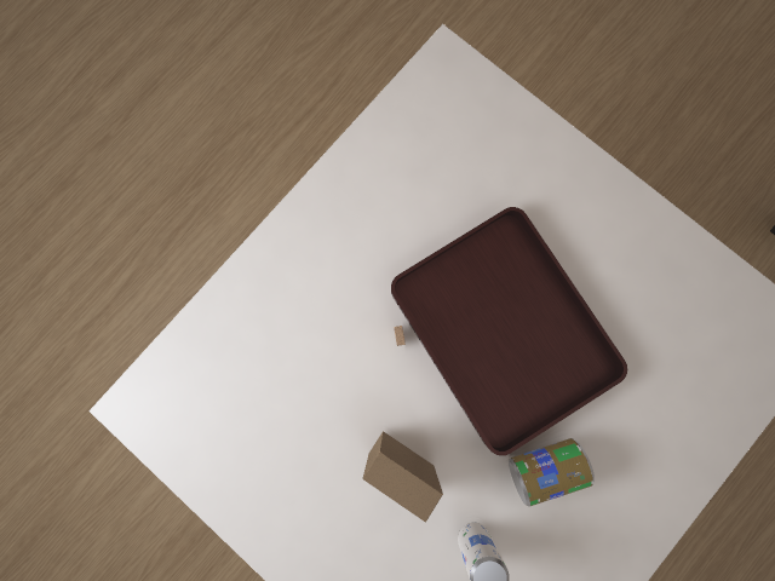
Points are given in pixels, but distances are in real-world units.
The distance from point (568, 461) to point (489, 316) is 25.2 cm.
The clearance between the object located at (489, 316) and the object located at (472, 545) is 11.7 cm.
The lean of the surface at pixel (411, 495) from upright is 90 deg.
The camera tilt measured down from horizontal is 83 deg.
